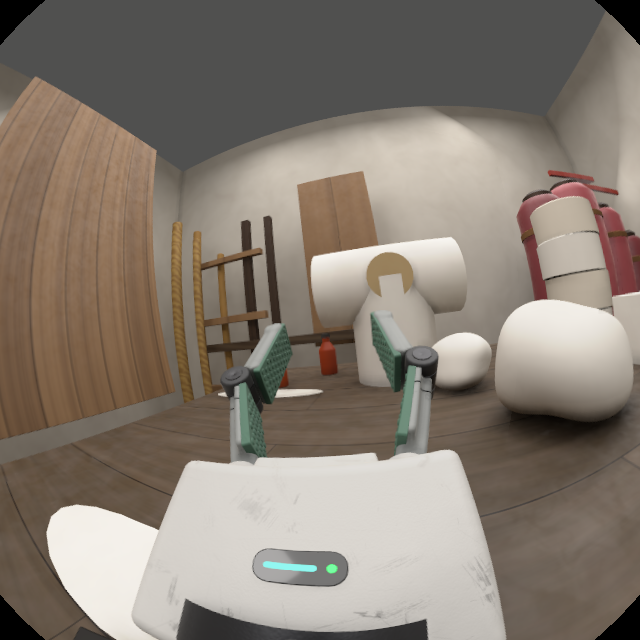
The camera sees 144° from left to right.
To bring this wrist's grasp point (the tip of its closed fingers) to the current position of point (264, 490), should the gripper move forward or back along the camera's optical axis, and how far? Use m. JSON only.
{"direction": "back", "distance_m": 0.107}

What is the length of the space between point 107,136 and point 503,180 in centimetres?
275.7

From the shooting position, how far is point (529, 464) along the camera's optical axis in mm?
177

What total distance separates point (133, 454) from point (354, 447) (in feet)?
1.207

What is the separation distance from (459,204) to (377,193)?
696 millimetres

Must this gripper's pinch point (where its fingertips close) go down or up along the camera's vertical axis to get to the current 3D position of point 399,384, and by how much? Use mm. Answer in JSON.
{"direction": "down", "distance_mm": 19}

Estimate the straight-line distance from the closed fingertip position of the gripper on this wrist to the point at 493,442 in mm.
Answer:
281

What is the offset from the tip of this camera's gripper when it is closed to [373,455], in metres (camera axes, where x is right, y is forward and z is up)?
(0.008, -0.097, -0.023)

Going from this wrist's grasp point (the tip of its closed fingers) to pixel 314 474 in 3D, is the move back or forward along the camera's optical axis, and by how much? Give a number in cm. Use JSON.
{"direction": "back", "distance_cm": 10.4}

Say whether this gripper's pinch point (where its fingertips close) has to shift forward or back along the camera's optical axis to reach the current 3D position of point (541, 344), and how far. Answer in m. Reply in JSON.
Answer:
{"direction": "forward", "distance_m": 0.059}

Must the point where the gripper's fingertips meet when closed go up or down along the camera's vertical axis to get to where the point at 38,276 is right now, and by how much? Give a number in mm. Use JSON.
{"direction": "up", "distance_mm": 130}

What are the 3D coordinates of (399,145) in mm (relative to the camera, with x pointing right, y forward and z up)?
(713, 1831, 1566)

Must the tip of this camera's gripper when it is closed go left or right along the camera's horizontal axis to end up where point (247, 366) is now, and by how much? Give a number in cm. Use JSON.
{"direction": "left", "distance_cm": 4.3}

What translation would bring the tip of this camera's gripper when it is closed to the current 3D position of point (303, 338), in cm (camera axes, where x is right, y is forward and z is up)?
(-11.1, 144.8, -10.4)

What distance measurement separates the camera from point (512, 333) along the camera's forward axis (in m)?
0.261

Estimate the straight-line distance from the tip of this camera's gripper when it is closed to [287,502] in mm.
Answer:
115

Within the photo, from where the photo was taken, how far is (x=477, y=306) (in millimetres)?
1694

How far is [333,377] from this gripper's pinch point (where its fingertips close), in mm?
771

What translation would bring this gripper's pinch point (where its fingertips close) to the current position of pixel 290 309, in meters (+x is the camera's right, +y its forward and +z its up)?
(-0.244, 1.884, 0.098)

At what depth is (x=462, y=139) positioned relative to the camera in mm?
1685
